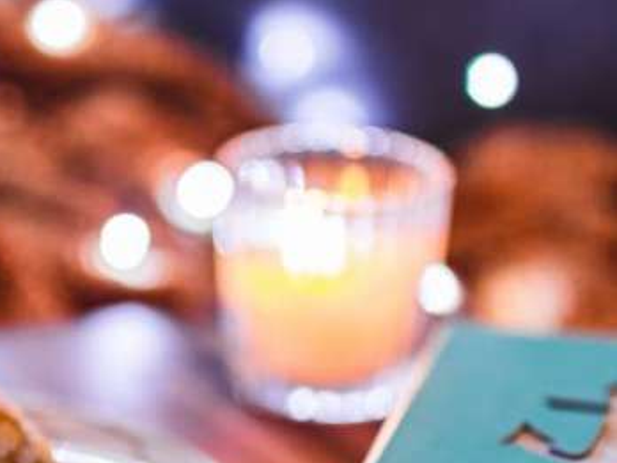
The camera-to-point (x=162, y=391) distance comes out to 80.1 cm.
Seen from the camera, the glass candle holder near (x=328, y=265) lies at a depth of 78.1 cm.
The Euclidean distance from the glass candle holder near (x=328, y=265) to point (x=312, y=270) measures 0.6 cm.
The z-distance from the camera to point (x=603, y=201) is 106.8 cm.
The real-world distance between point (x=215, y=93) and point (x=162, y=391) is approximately 39.0 cm.
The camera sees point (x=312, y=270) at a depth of 78.3 cm.
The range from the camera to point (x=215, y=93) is 116.1 cm.
